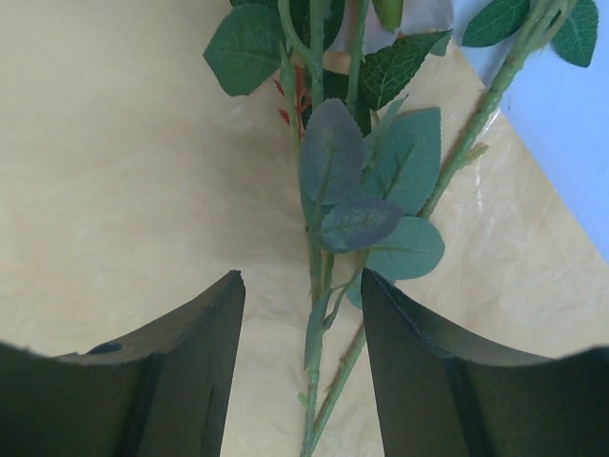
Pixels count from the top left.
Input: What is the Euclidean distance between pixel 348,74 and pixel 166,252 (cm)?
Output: 11.4 cm
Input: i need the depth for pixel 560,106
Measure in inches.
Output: 6.4 in
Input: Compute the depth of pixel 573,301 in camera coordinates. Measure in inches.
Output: 7.3 in
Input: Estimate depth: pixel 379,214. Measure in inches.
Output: 5.2 in
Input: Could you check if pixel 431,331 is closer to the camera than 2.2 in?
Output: no
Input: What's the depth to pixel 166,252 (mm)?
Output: 173 mm
